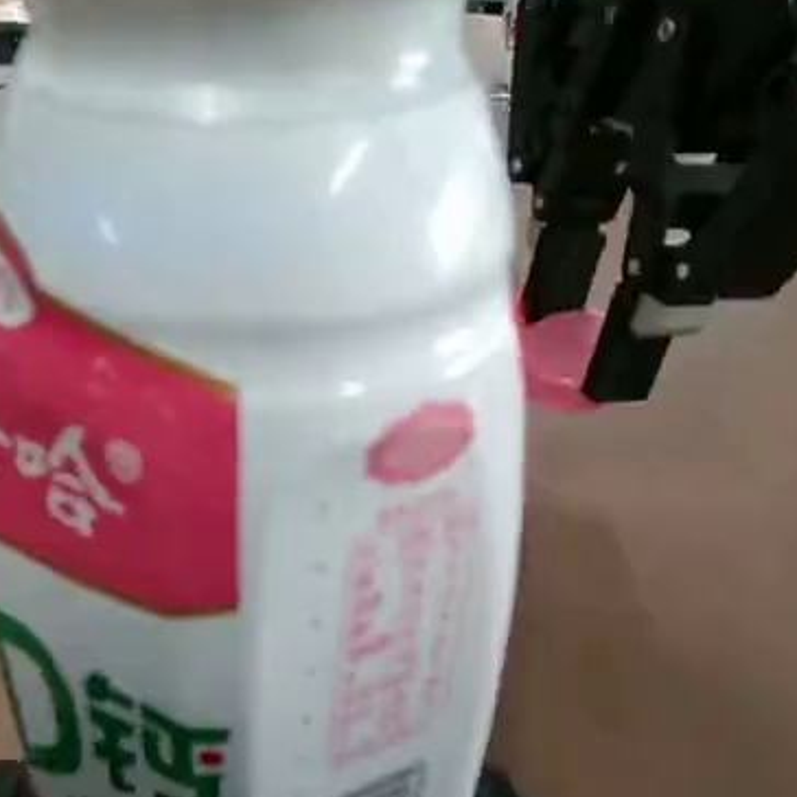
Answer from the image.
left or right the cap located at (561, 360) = right
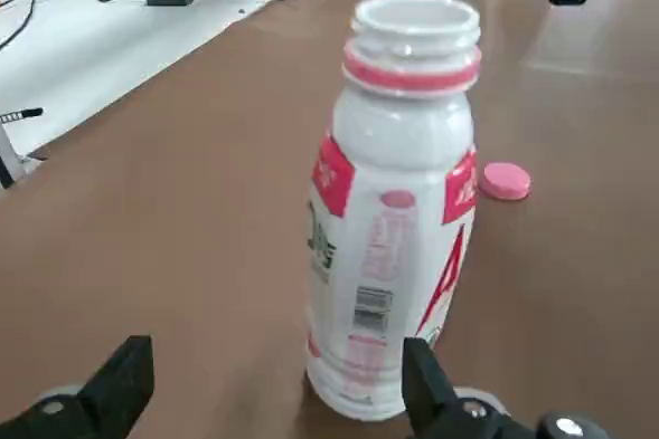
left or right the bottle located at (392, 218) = right
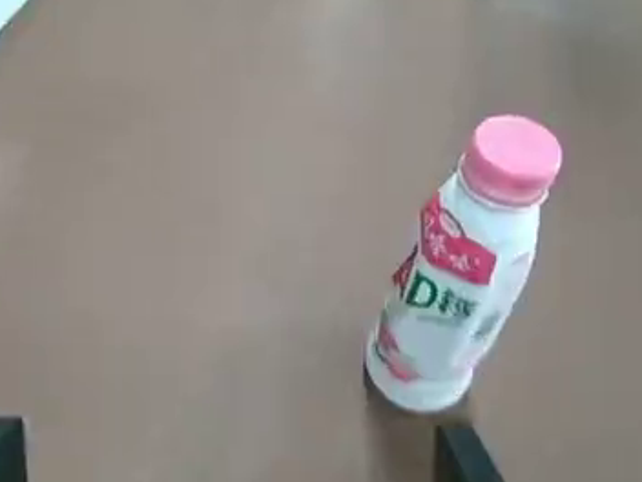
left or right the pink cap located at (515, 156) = right
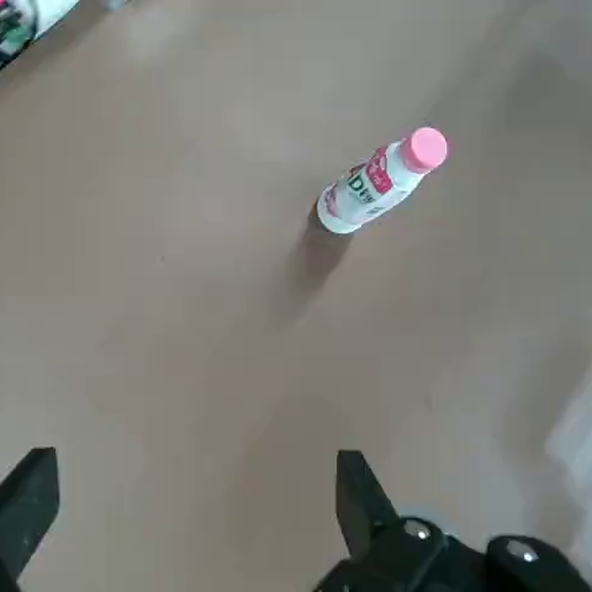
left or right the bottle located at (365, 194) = right
